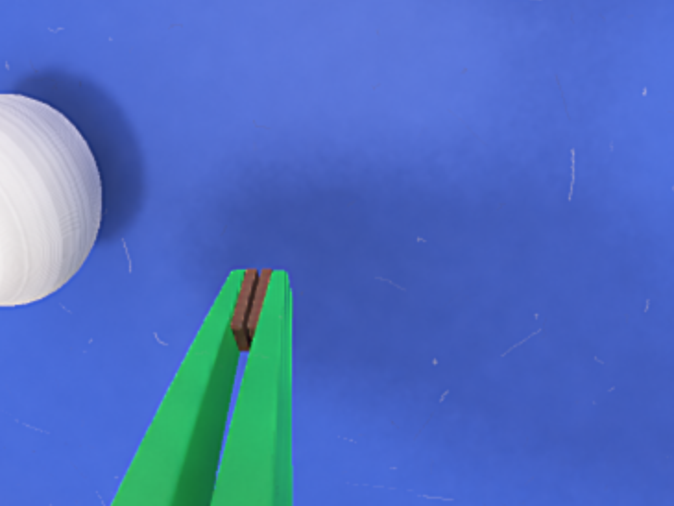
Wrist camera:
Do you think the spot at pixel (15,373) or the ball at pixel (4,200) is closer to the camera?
the ball at pixel (4,200)
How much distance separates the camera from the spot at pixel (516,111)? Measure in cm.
13.6 centimeters
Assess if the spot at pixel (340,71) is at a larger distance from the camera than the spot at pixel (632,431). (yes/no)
no
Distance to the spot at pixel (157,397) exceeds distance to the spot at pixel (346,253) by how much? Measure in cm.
4.5 centimeters
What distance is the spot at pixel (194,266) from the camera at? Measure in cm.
17.5 centimeters
